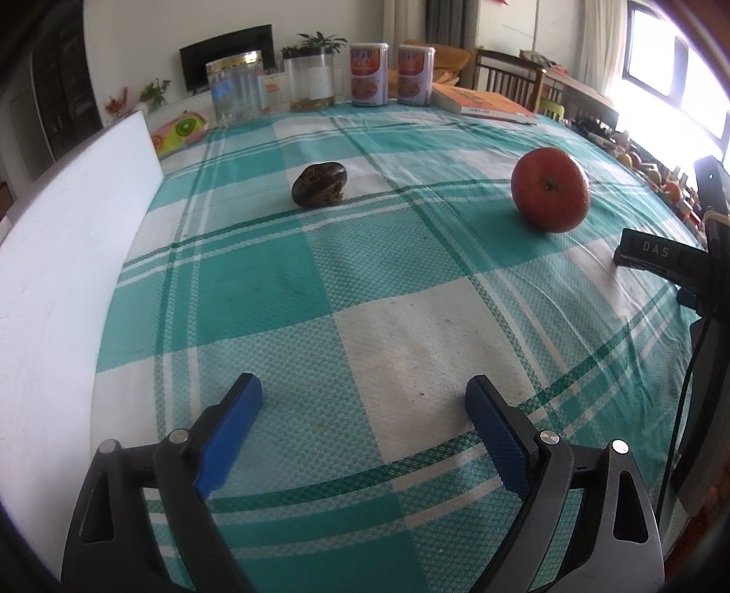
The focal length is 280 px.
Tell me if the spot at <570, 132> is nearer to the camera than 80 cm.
yep

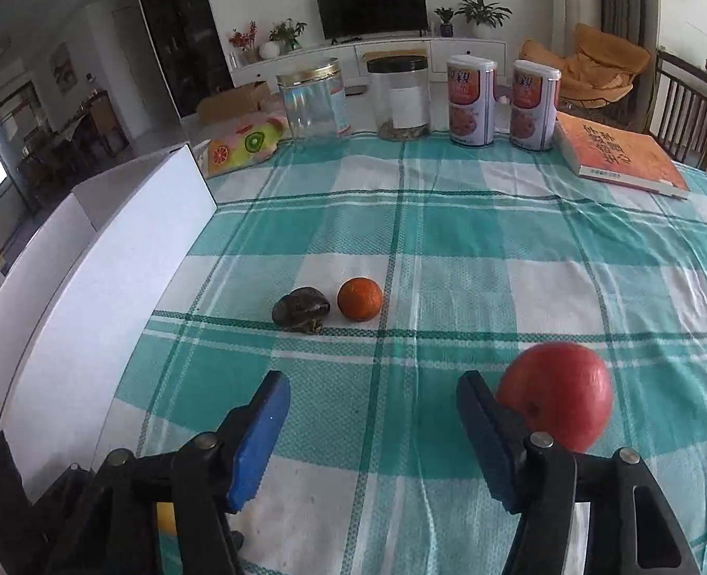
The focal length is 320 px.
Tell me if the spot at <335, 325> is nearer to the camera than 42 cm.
yep

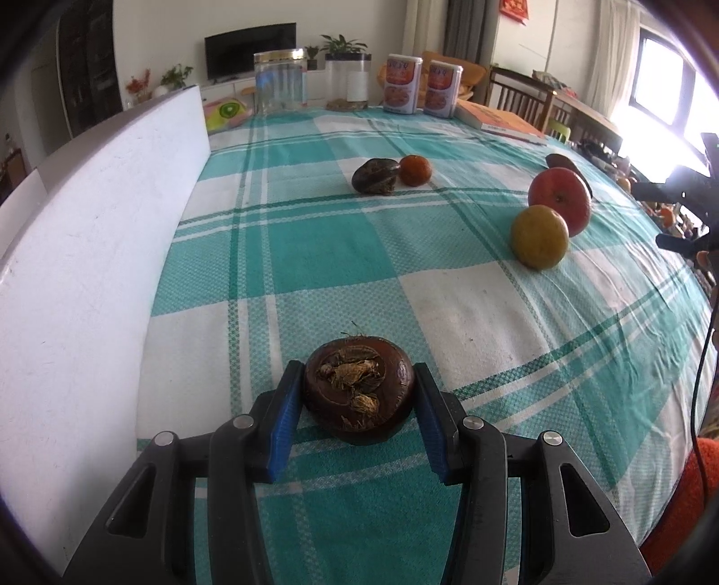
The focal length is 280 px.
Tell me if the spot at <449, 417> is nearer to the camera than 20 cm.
yep

